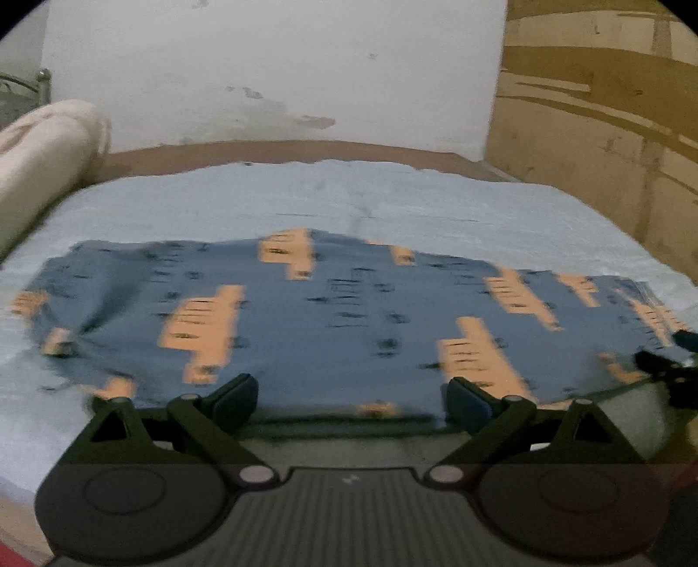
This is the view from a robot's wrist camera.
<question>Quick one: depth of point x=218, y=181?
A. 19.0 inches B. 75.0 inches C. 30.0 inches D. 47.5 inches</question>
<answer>A.</answer>
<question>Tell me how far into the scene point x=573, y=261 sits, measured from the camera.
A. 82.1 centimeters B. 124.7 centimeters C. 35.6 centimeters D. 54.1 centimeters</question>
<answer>C.</answer>
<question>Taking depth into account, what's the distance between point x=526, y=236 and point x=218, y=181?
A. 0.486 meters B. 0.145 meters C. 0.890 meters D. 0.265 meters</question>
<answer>A.</answer>
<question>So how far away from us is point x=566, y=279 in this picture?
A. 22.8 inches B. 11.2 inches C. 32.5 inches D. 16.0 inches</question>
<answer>B.</answer>
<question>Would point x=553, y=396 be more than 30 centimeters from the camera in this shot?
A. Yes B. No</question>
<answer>B.</answer>
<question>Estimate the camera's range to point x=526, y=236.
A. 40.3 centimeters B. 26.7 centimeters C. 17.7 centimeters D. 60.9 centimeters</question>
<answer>A.</answer>
